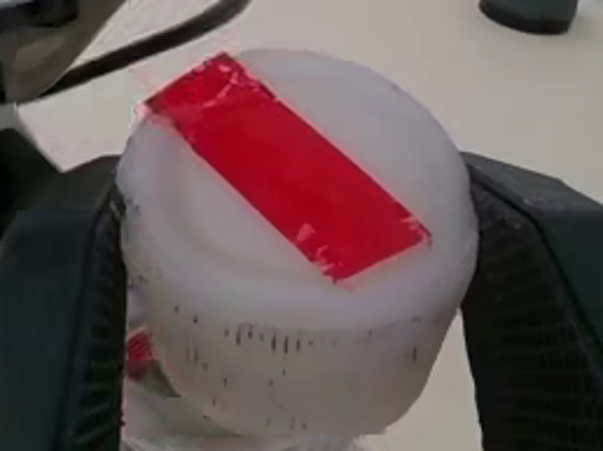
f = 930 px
line length the surface at (x=293, y=435) to the surface at (x=477, y=269): 0.024 m
depth to the surface at (x=202, y=400): 0.093 m
distance from camera to the surface at (x=477, y=269): 0.091 m
range the surface at (x=216, y=398) to the surface at (x=92, y=185): 0.024 m
greater camera distance (the surface at (x=29, y=17), the surface at (x=92, y=185)): the surface at (x=29, y=17)
distance camera to the surface at (x=216, y=398): 0.091 m
